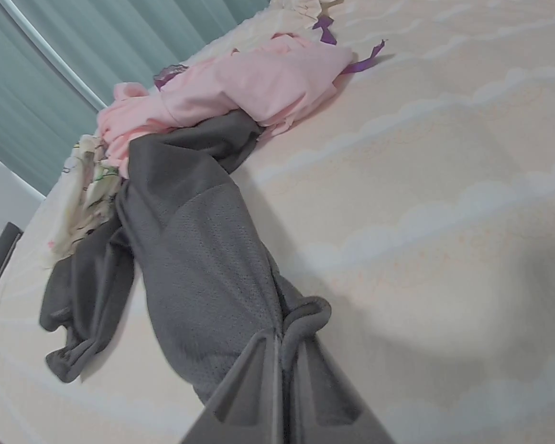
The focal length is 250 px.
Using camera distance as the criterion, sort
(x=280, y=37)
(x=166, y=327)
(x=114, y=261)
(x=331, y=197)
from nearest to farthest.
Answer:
(x=166, y=327)
(x=331, y=197)
(x=114, y=261)
(x=280, y=37)

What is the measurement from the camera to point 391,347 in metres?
0.086

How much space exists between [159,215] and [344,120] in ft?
0.478

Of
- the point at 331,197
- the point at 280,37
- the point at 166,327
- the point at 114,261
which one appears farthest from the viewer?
the point at 280,37

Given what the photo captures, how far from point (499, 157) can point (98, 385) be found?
306 millimetres

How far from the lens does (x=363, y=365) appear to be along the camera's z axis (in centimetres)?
8.7

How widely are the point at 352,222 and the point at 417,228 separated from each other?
3.2 centimetres

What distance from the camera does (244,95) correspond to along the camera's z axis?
0.174m

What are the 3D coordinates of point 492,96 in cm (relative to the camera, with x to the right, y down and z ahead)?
(13.7, -7.7, 11.4)

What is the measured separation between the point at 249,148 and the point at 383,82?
0.409 ft

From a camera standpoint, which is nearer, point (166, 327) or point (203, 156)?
point (166, 327)

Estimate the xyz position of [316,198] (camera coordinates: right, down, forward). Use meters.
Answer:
(0.023, -0.014, 0.144)

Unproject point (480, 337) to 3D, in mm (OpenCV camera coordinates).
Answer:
(73, 43, 70)

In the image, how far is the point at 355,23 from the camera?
0.263 meters

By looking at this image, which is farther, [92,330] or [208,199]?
[92,330]

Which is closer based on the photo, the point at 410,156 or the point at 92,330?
the point at 410,156

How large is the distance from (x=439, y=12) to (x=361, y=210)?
283 millimetres

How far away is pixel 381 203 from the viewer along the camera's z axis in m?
0.121

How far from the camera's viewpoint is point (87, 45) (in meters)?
1.052

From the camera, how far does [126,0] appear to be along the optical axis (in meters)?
0.897

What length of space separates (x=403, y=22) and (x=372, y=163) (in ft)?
0.742

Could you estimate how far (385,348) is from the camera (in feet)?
0.284

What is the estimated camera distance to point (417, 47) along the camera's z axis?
6.96 inches
